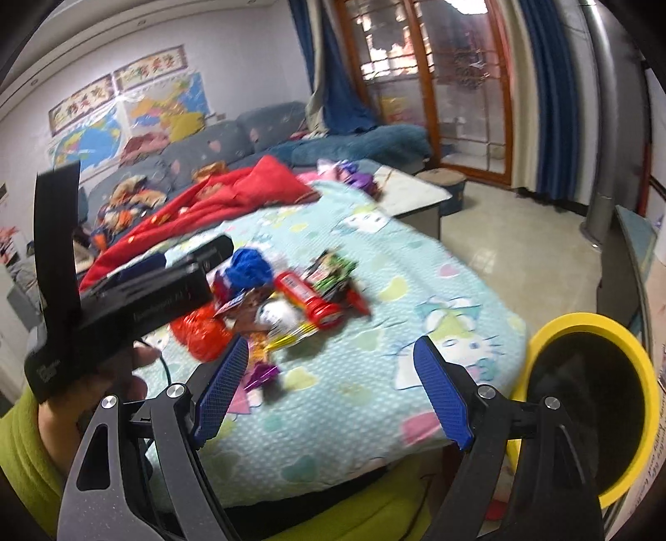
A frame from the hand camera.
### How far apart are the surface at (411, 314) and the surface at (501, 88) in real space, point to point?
Roughly 2.231 m

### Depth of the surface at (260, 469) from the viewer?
Roughly 0.149 m

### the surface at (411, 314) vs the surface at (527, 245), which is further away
The surface at (527, 245)

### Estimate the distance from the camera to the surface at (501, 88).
Roughly 1.271 m

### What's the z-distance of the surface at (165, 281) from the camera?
Roughly 0.108 m

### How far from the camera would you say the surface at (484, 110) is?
Roughly 1.555 m

